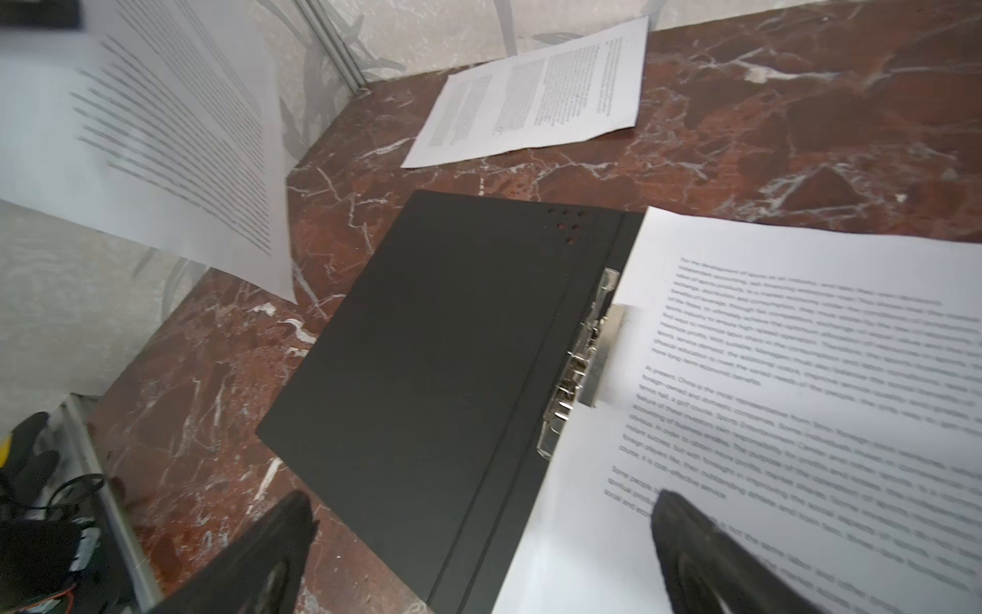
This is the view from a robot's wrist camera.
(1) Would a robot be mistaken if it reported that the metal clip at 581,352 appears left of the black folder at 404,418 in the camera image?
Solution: Yes.
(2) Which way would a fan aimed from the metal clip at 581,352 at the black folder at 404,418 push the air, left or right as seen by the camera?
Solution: Left.
